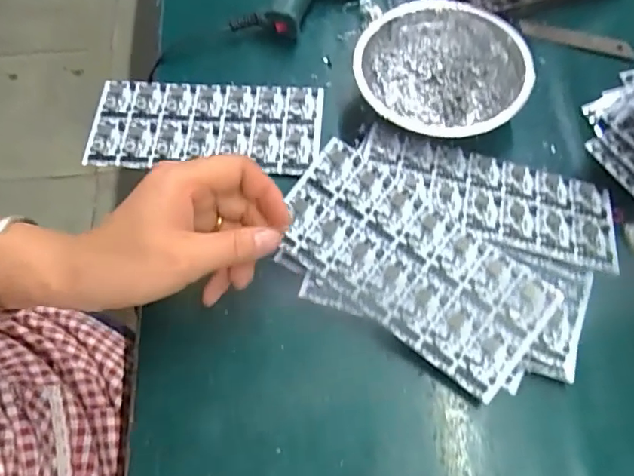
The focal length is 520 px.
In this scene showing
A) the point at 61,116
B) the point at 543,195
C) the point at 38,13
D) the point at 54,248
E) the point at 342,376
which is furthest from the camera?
the point at 38,13

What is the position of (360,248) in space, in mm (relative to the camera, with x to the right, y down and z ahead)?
(28, 7, 333)

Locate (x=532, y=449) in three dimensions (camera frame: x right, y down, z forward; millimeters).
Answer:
(129, 126, 306)

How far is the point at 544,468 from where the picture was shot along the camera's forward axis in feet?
0.988

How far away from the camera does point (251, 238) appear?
30.5 centimetres

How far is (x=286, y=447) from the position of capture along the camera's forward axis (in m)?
0.306

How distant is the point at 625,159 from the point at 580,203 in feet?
0.134

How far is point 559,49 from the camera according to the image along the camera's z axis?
17.29 inches

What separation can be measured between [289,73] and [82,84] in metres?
1.195

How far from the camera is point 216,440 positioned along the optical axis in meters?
0.309

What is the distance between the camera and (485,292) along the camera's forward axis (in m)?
0.317

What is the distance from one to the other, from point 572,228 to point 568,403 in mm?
113

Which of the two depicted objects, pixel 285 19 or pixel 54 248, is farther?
pixel 285 19

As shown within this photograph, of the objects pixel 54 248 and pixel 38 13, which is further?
pixel 38 13

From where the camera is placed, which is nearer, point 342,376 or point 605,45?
point 342,376

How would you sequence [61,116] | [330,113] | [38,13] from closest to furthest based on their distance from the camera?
[330,113] → [61,116] → [38,13]

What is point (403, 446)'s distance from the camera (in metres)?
0.307

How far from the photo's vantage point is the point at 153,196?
0.931ft

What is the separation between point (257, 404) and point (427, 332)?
0.113 meters

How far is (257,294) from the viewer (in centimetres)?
34.9

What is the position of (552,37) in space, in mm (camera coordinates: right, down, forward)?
(200, -170, 445)

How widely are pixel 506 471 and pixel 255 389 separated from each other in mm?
157

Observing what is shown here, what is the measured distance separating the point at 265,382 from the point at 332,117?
0.212m
